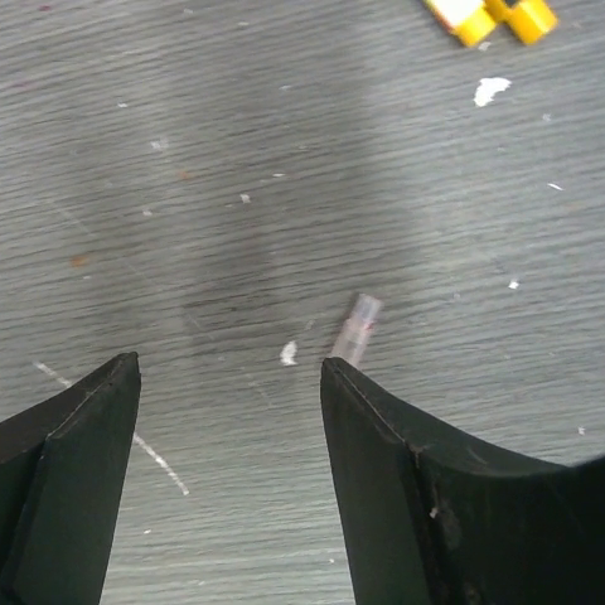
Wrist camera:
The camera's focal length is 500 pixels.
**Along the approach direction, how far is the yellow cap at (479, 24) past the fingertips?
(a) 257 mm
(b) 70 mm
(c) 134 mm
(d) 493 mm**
b

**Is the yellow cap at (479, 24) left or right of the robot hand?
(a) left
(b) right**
b

